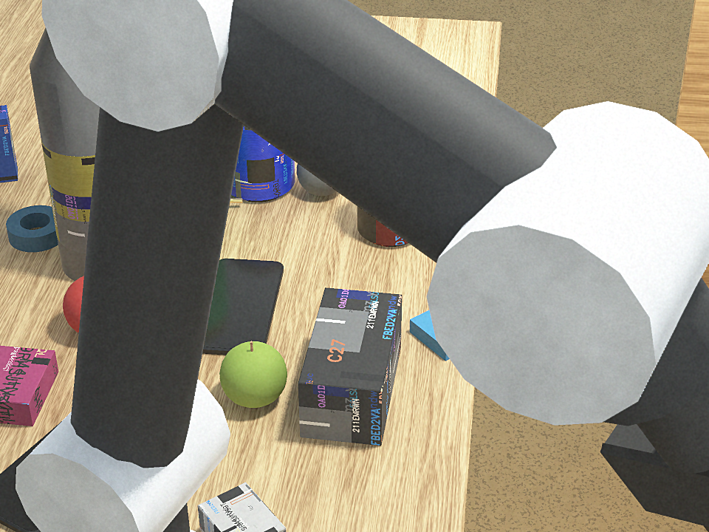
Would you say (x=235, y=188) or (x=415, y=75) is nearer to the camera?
(x=415, y=75)

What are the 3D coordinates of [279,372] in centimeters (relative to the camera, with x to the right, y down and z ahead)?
(-6.7, 9.5, 124.5)

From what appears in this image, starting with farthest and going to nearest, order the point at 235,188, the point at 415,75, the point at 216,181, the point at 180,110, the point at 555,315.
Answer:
the point at 235,188 → the point at 216,181 → the point at 180,110 → the point at 415,75 → the point at 555,315

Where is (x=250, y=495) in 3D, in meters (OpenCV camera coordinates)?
(-0.085, 0.188, 1.138)

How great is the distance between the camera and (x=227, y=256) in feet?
4.782

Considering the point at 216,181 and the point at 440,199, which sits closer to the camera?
the point at 440,199

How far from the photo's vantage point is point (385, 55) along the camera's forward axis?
648 mm

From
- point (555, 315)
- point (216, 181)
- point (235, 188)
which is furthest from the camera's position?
point (235, 188)

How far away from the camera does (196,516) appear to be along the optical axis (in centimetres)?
116.1

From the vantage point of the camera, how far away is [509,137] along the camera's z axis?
624 millimetres

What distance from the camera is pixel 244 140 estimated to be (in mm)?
1485

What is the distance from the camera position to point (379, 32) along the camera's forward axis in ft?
2.166

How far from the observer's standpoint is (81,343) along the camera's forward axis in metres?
0.878

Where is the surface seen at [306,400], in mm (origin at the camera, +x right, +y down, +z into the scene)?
(-42, 117, 1208)

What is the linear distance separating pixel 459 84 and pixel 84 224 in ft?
2.608

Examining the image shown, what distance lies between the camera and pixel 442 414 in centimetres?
126.1

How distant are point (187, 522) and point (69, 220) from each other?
1.516 ft

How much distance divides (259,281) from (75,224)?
192mm

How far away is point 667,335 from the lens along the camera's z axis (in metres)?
0.587

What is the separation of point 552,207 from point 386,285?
83.9 cm

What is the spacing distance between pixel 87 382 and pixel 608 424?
1.574 metres

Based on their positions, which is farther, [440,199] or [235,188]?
[235,188]

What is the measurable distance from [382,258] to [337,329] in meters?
0.213
